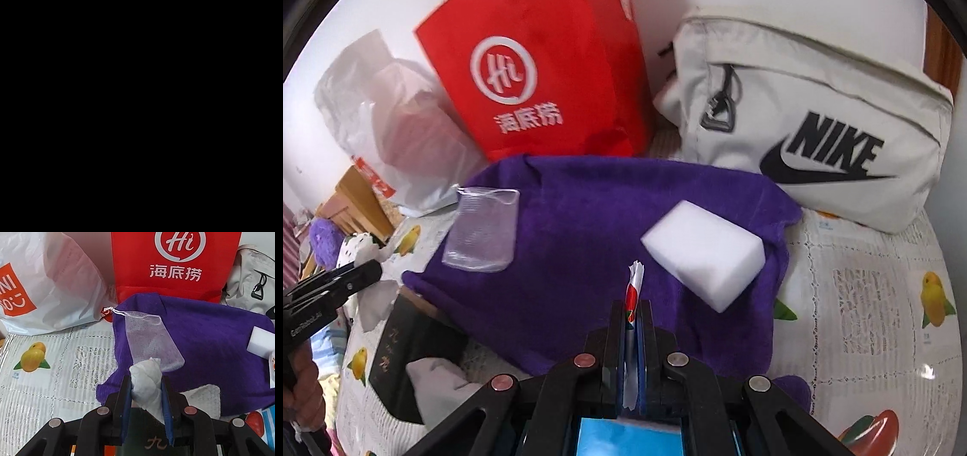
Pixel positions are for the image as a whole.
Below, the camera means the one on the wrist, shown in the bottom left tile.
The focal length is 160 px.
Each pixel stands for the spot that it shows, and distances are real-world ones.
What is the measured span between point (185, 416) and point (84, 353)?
8.78 inches

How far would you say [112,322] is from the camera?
306 millimetres

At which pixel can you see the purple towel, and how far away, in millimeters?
(213,341), 279 millimeters

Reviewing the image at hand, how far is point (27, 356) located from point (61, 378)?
96 mm

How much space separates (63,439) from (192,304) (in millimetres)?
308

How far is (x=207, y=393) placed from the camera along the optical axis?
0.117 meters

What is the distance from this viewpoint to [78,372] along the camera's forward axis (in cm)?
24.3

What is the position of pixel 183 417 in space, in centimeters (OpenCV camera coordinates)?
(2.4, 3.9, 7.6)

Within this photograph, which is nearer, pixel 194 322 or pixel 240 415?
pixel 240 415

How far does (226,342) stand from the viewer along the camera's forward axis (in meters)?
0.279

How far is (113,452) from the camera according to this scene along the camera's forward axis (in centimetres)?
17.4

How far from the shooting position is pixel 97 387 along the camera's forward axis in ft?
0.586

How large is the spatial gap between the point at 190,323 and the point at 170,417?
26.1cm

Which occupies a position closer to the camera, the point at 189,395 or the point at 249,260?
the point at 189,395

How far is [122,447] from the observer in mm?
131

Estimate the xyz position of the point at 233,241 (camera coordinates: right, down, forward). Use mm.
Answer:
(164, -178, 194)

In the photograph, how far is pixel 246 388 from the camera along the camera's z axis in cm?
22.2

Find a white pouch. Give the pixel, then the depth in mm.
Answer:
[147, 383], 106 mm

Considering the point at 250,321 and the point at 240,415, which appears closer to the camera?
the point at 240,415
